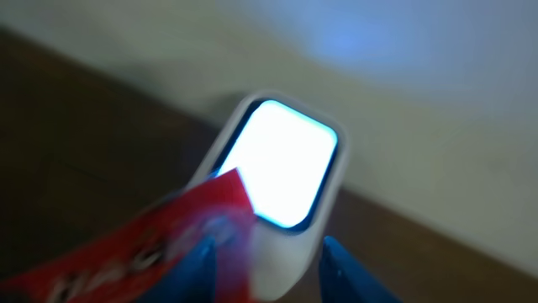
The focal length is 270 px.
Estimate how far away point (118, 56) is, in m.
0.28
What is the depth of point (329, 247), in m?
0.08
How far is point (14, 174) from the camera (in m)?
0.21
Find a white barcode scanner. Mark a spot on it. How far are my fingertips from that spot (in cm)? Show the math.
Where the fingertips would meet: at (265, 250), depth: about 9.5 cm
White barcode scanner: at (282, 142), depth: about 21.3 cm
Ahead = object depth - fingertip depth = 21.3 - 9.5 = 11.8 cm
Right of the fingertips: about 1.3 cm
Down from the fingertips: about -4.1 cm
Total distance = sqrt(ahead^2 + right^2 + down^2) = sqrt(11.8^2 + 1.3^2 + (-4.1)^2) = 12.6 cm
